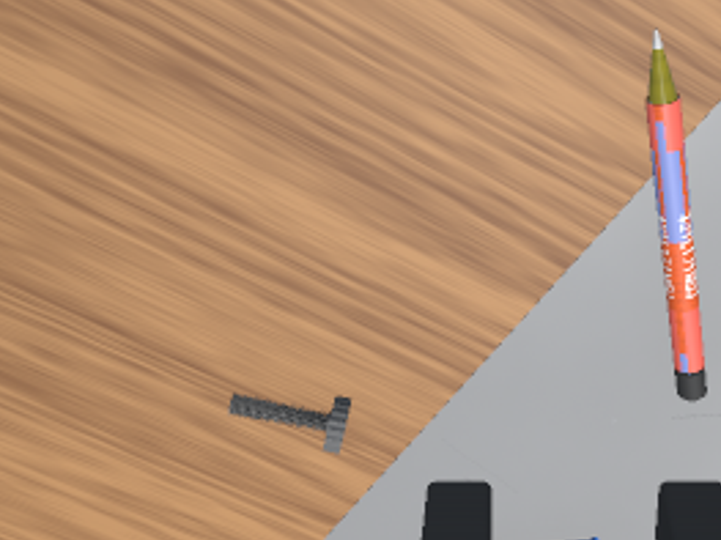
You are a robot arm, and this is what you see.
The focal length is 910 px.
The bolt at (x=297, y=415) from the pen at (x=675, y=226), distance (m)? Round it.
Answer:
~0.11 meters.
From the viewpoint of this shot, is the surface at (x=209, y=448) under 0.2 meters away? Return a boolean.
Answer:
False
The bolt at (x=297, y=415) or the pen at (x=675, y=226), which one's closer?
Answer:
The pen.
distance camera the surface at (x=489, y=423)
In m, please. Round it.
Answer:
~0.25 meters.
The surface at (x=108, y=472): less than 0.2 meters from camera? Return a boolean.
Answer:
False
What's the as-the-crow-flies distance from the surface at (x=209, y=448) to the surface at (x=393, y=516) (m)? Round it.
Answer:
~0.06 meters.
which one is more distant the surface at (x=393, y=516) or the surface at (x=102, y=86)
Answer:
The surface at (x=393, y=516).
